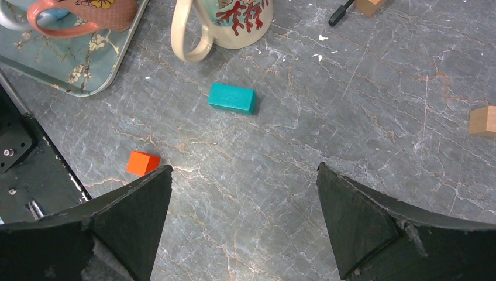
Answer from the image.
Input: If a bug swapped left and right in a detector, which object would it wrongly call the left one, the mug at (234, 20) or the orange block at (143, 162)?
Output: The mug.
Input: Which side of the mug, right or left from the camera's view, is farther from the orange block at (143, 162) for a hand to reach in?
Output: Right.
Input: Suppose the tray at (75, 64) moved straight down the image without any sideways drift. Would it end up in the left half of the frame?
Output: Yes.
